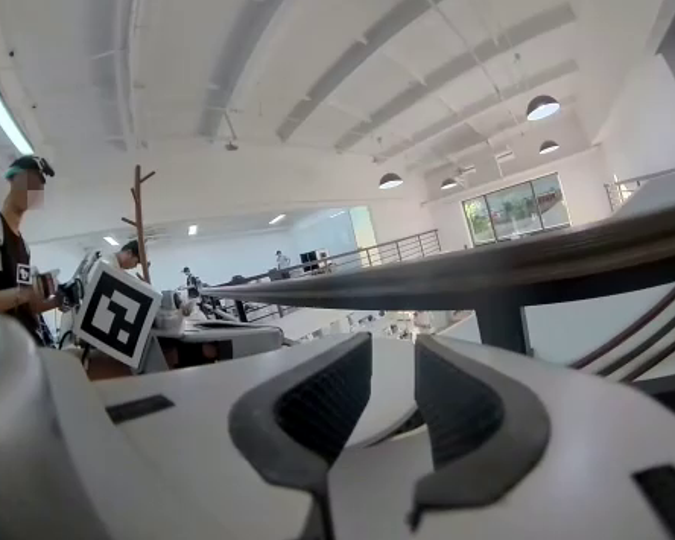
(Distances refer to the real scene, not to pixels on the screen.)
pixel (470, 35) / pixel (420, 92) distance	1.38 m
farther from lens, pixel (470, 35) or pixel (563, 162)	Pixel (563, 162)
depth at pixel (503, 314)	0.24 m
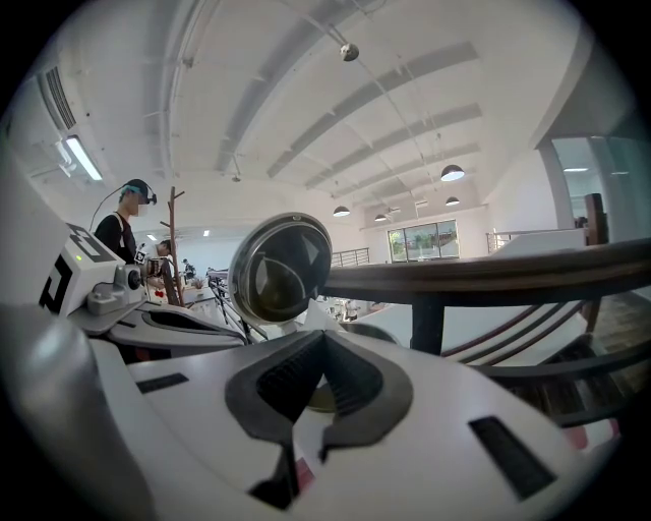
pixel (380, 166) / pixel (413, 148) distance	1.20 m
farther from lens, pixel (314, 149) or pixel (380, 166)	Pixel (380, 166)
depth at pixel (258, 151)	3.12 m
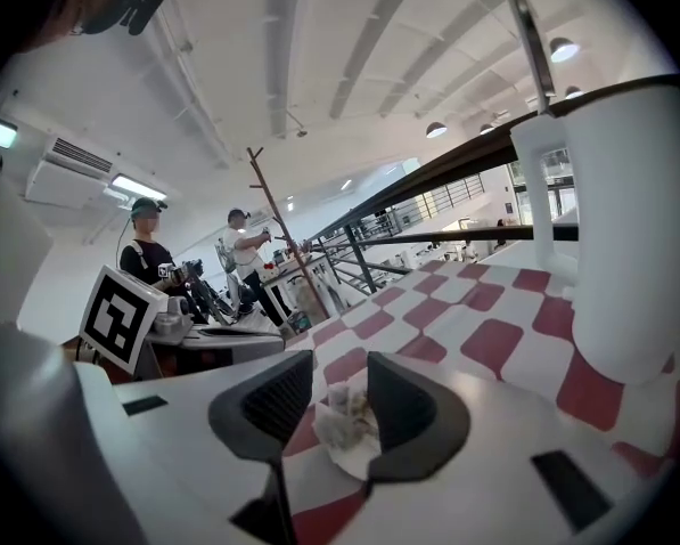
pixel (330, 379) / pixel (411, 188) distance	0.58 m
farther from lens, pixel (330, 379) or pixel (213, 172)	Pixel (213, 172)
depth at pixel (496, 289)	0.25 m
